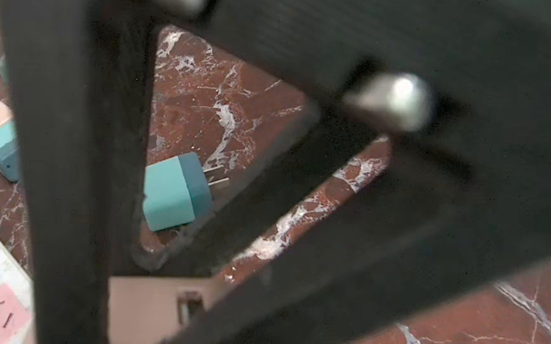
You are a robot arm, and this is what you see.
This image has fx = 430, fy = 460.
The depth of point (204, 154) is 339 millimeters.
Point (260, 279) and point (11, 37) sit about 40 millimeters from each other.
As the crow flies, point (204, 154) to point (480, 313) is 192 millimeters.
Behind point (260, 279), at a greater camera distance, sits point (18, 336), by 144 millimeters.
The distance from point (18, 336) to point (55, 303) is 197 millimeters.
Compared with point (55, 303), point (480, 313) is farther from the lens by 208 millimeters.
